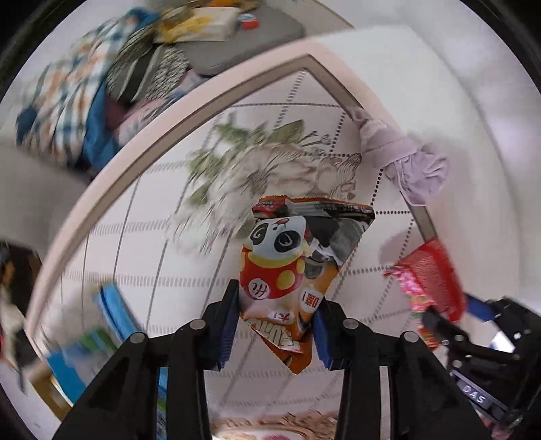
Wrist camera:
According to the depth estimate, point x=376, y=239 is 0.19m from the camera.
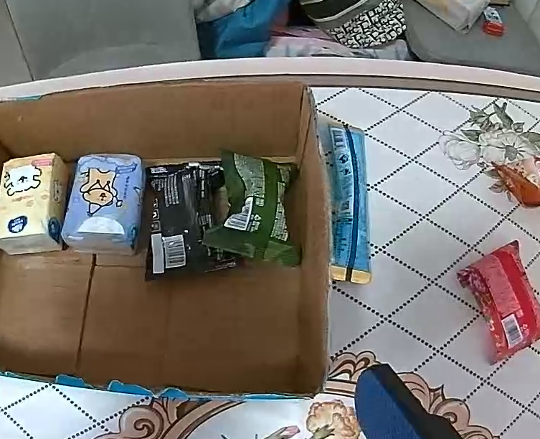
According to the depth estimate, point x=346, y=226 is 0.40m from the camera.
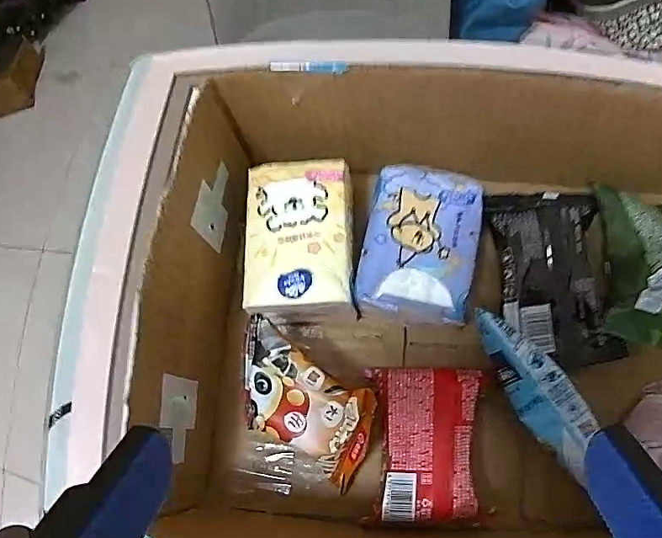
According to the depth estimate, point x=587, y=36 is 0.82m from the camera.
